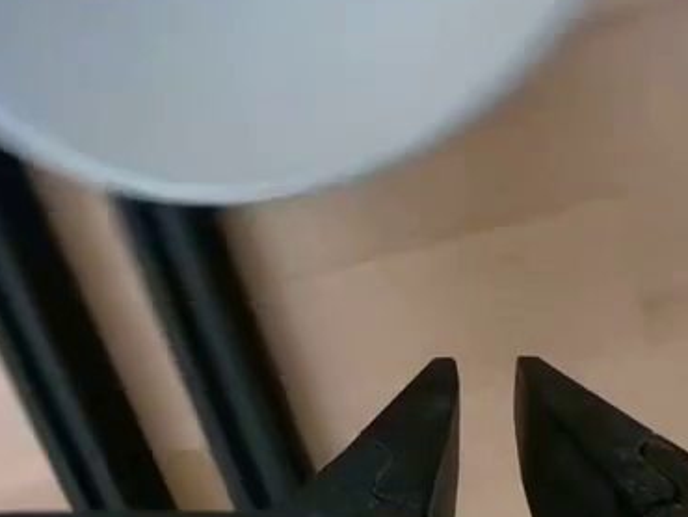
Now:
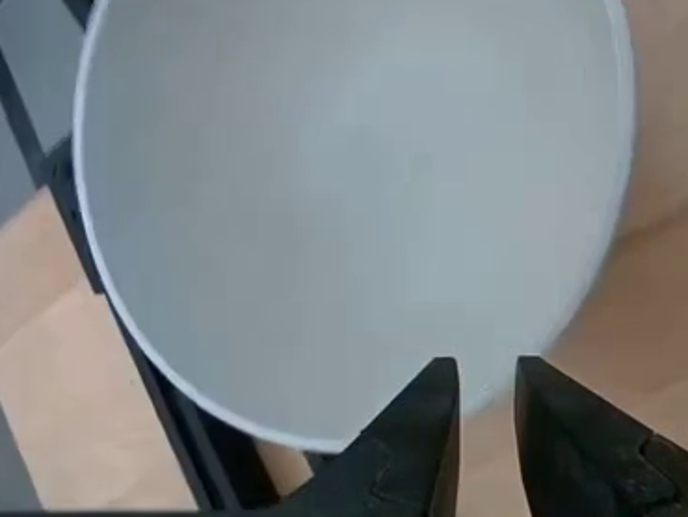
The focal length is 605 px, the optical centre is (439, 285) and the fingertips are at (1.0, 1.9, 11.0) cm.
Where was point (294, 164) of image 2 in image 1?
out of view
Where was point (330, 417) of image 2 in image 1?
[190, 172]
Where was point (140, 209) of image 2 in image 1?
out of view
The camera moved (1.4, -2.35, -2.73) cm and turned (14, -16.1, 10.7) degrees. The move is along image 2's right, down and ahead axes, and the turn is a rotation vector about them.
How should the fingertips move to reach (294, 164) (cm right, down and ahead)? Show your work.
Match in image 1: out of view, so can't triangulate
Estimated depth: about 20.0 cm
Right of the camera = (x - centre x) * depth / focal length = (294 - 439) * 20.0 / 605 = -4.8 cm
Down from the camera = (y - centre y) * depth / focal length = (164 - 285) * 20.0 / 605 = -4.0 cm
From the fingertips = (right, down, depth) - fingertips = (-4.8, -4.0, 20.0) - (1.0, 1.9, 11.0) = (-5.8, -5.9, 9.0) cm
Would closing now pinch that exact spot? no
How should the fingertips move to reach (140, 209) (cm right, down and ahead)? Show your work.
Match in image 1: out of view, so can't triangulate
Estimated depth: about 17.6 cm
Right of the camera = (x - centre x) * depth / focal length = (140 - 439) * 17.6 / 605 = -8.7 cm
Down from the camera = (y - centre y) * depth / focal length = (209 - 285) * 17.6 / 605 = -2.2 cm
From the fingertips = (right, down, depth) - fingertips = (-8.7, -2.2, 17.6) - (1.0, 1.9, 11.0) = (-9.7, -4.1, 6.6) cm
Would closing now pinch that exact spot? no
